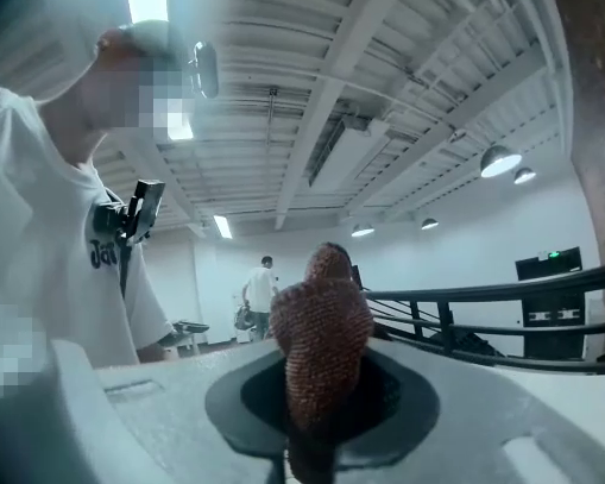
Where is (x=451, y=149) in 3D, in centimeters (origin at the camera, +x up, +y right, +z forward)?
(181.0, 277.1, 250.0)

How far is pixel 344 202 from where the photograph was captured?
4604 mm

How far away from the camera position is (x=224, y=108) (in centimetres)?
157.0

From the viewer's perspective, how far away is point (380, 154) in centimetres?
265.5

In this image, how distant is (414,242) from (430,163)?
350.9 centimetres

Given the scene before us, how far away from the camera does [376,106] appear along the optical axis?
170.2 centimetres

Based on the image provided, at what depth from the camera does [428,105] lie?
1.611 meters

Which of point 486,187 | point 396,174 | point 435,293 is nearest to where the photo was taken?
point 435,293

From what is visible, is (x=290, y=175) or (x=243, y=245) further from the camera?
(x=243, y=245)

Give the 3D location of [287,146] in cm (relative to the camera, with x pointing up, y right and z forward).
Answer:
(130.0, -23.6, 231.2)

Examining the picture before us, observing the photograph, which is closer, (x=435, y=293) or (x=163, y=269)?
(x=435, y=293)

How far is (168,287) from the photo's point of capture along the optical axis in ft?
12.906

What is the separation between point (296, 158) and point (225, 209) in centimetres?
233.5

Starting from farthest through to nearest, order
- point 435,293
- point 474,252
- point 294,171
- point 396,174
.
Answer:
point 474,252
point 396,174
point 294,171
point 435,293

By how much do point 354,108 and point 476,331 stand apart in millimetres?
2217

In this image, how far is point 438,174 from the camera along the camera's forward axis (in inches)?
137.12

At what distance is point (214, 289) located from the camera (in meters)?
4.068

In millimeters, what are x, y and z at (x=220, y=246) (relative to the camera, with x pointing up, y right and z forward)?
(-117, -2059, 4389)

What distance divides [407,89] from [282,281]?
444.3 cm

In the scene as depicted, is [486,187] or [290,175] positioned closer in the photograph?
[290,175]

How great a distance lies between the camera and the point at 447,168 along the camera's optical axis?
10.506 feet

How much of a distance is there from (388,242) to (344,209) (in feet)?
6.577

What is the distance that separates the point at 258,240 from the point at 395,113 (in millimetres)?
4021
